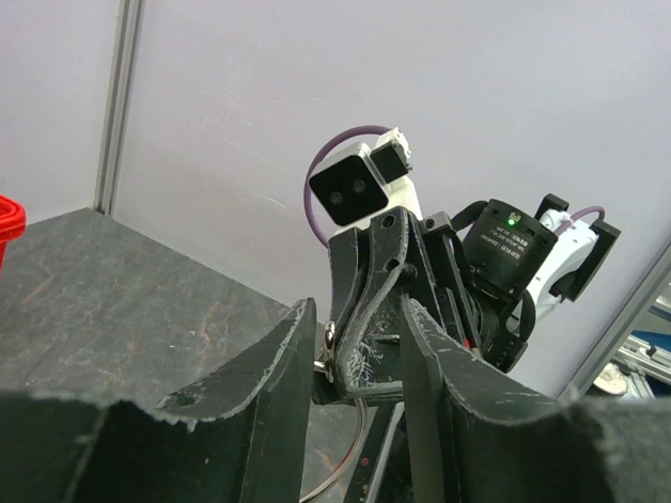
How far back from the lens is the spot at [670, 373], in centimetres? 115.1cm
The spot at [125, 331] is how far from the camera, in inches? 28.0in
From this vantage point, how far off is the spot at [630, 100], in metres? 0.666m
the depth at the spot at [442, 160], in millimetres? 779mm
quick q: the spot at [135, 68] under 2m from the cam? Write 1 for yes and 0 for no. 1
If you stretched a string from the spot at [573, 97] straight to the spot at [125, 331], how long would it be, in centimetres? 77.1cm
